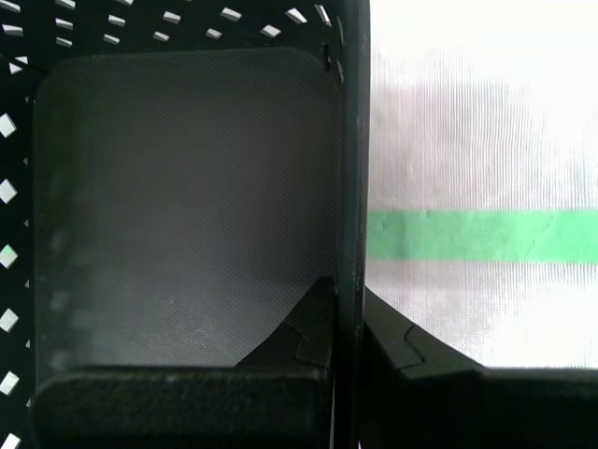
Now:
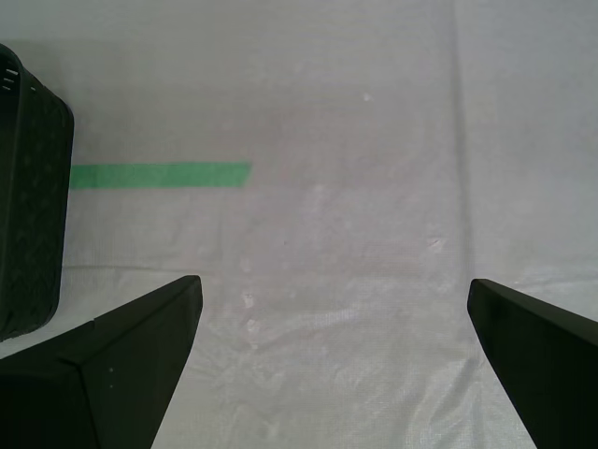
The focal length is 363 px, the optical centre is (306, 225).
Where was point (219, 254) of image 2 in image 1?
out of view
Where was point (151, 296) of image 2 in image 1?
on the gripper
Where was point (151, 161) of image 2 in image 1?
[519, 205]
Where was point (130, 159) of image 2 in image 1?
[473, 200]
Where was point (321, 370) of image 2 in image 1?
out of view
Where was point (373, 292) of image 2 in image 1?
out of view
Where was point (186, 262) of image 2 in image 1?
out of view
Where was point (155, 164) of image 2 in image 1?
[528, 211]
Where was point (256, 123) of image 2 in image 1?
out of view
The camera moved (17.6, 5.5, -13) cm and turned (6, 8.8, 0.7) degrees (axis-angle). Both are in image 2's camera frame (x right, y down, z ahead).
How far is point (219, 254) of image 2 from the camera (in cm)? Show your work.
Same point in image 1: out of view, so can't triangulate
Depth ~ 26.6 cm
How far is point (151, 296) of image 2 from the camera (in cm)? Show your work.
Same point in image 1: it moves with the camera, so can't triangulate
Depth ~ 8.7 cm
